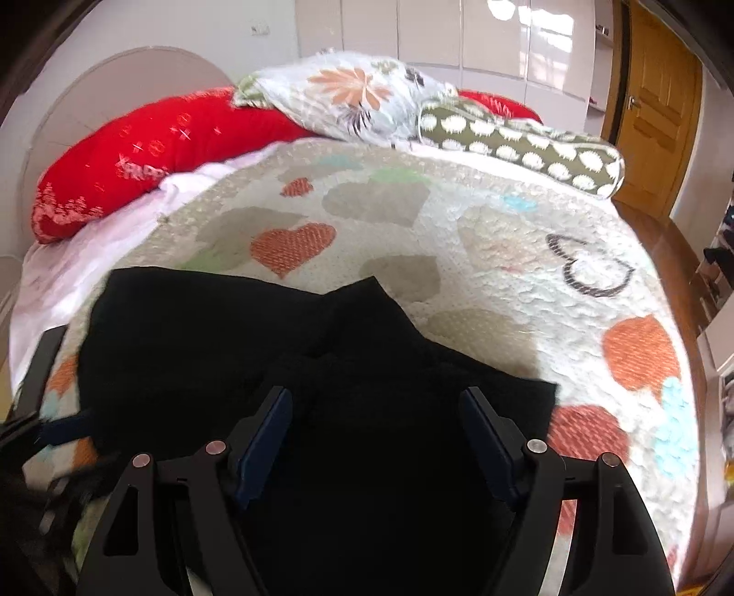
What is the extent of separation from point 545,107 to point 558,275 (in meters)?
1.837

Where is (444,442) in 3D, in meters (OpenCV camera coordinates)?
(0.033, 0.059, 0.121)

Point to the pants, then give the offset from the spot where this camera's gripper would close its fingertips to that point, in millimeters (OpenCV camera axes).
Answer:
(220, 339), offset (-102, -21, 37)

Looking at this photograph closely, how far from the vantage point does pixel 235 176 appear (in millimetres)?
412

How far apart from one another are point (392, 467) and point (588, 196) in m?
0.525

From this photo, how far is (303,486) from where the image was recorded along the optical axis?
0.110m

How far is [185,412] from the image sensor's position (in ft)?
0.439

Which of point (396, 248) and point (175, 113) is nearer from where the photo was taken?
point (396, 248)

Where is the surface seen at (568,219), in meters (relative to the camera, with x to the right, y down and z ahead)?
(0.259, -0.128, 0.296)

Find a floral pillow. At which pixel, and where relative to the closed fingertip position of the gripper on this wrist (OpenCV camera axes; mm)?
[353, 92], offset (-43, -509, 330)

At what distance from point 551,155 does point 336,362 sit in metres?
0.494

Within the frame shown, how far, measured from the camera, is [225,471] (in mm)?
63

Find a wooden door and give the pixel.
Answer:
(661, 106)

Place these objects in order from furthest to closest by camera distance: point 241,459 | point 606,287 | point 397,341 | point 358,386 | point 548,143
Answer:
point 548,143
point 606,287
point 397,341
point 358,386
point 241,459

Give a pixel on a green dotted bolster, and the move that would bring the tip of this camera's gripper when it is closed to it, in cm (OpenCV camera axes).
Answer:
(528, 147), offset (26.8, -33.1, 24.6)

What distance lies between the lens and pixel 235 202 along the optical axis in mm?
351

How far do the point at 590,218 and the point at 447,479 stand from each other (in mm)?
403

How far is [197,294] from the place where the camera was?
189 millimetres

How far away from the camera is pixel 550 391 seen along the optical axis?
0.130 meters

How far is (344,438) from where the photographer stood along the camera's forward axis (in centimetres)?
12.5

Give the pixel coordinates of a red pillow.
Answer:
[152,147]

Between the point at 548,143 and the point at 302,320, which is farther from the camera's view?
the point at 548,143
